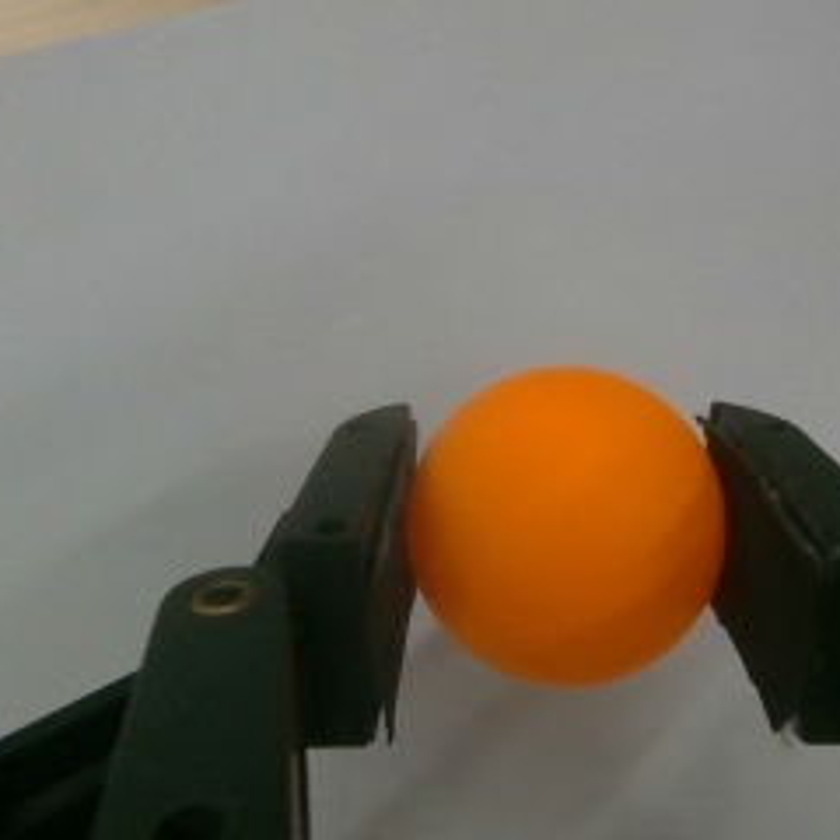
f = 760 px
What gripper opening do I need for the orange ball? 35 mm
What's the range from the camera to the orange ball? 73 mm
